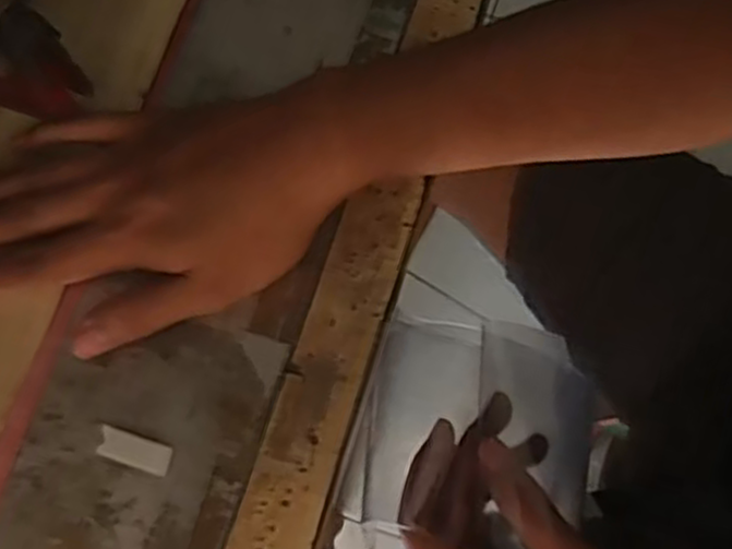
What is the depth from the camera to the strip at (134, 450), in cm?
34.7
